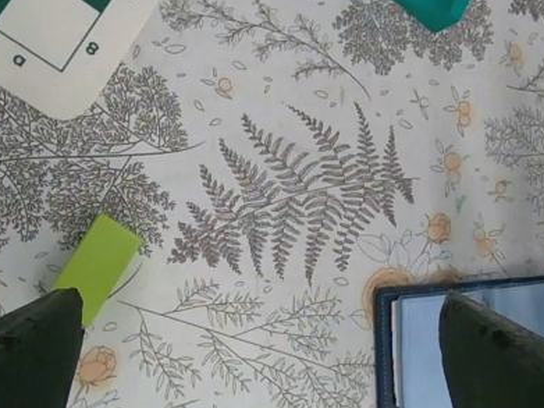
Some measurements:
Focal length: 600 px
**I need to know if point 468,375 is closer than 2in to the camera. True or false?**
False.

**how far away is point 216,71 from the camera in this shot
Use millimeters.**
Roughly 325mm.

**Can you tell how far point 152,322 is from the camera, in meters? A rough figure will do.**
Roughly 0.30m.

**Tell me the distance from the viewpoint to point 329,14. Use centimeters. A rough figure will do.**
Roughly 36cm.

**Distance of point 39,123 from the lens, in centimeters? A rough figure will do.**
Roughly 29cm.

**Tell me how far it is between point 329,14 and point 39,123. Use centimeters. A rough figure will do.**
Roughly 18cm.

